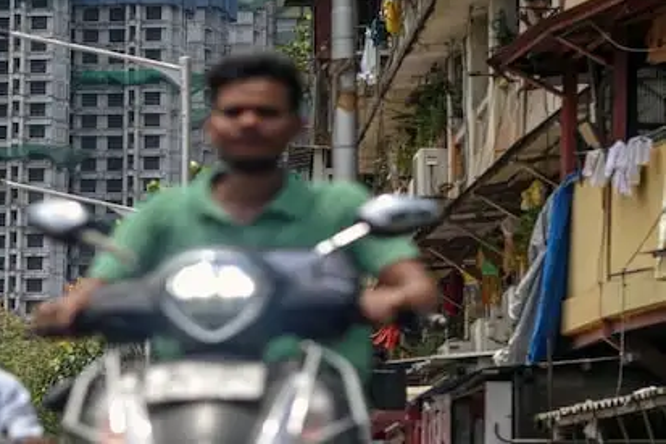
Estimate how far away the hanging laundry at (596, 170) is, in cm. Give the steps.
Edge pixels: (599, 148), (599, 187)
True span ≈ 32.6 cm
Span in the image = 187 - 148 = 39 px
Focal length ≈ 3040 px
Depth = focal length * true span / span in the image = 3040 * 32.6 / 39 = 2541.1 cm
